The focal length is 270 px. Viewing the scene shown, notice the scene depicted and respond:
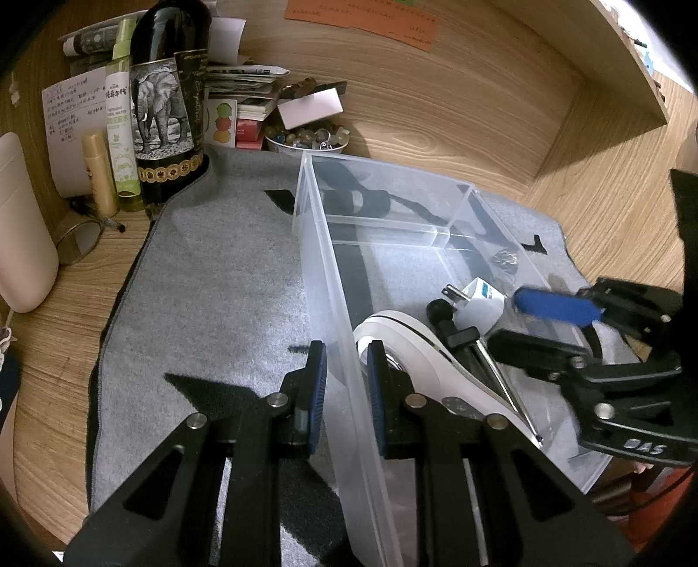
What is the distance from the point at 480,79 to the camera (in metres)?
0.29

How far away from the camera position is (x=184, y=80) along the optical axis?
128 millimetres

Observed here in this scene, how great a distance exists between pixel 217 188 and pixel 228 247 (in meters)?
0.08

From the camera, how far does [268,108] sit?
0.772ft

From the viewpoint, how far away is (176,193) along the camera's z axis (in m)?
0.19

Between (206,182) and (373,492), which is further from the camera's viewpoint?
(206,182)

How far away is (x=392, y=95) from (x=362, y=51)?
8.2cm

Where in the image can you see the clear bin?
(319, 243)

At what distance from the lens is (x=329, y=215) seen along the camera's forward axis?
0.725ft

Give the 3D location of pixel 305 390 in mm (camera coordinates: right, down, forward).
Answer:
(-15, 35, 82)

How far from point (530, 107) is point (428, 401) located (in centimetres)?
52.3

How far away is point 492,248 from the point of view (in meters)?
0.20

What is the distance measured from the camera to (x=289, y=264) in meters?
0.20

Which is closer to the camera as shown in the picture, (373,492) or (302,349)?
(373,492)

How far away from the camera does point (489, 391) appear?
0.13 m

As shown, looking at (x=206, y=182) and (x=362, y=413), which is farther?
(x=206, y=182)

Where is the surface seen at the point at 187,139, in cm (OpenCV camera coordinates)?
(-13.5, -11.8, 16.9)

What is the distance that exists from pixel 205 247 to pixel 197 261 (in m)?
0.02
